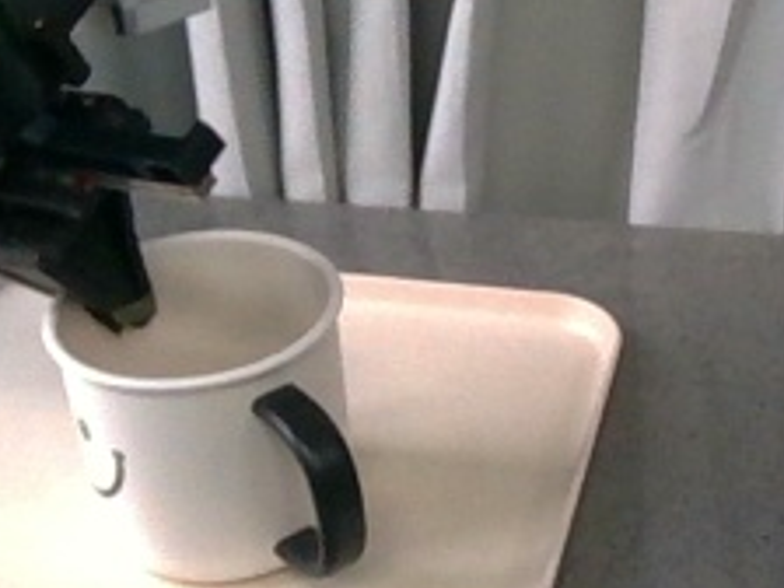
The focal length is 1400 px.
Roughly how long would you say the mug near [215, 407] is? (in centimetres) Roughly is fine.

It comes to about 12 cm.

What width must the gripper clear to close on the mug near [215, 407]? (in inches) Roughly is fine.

I'd put it at 3 in.

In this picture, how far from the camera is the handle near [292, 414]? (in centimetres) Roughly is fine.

Roughly 42 cm from the viewpoint.

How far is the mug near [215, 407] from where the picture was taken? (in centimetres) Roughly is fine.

I'd say 42 cm.

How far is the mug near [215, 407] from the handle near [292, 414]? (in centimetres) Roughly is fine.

My estimate is 2 cm.

